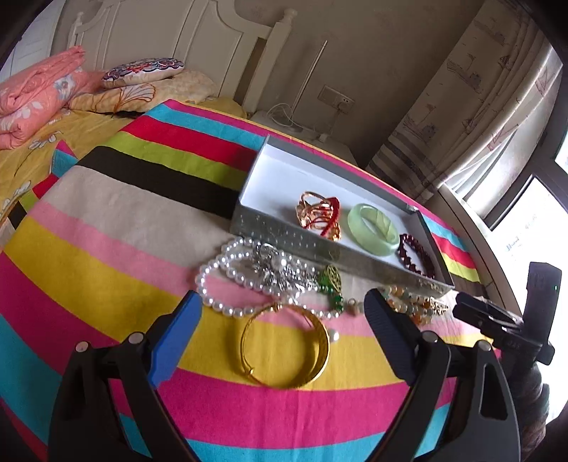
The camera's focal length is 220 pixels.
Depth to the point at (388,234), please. 26.9 centimeters or so.
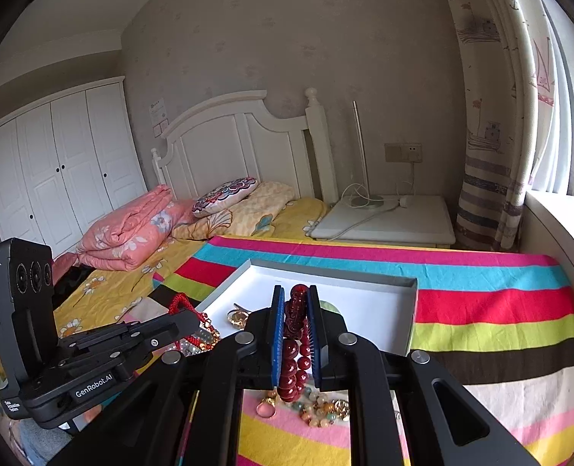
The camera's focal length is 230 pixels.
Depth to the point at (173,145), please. 155.4 centimeters or so.
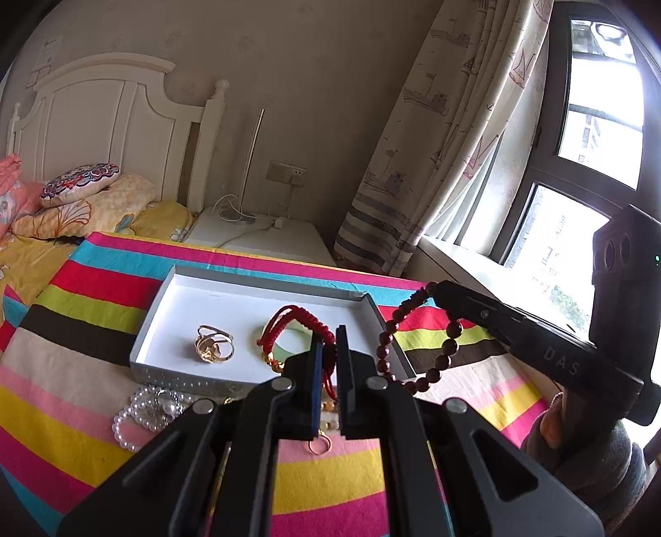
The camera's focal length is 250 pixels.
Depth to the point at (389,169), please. 83.5 centimeters or so.
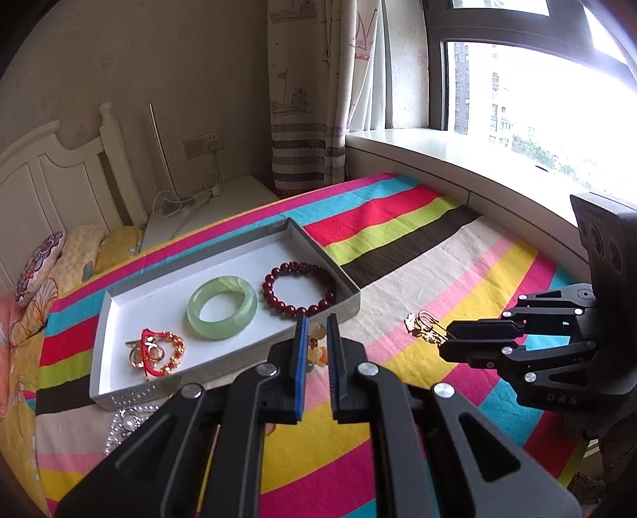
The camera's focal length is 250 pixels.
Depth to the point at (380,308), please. 23.9 centimeters or so.
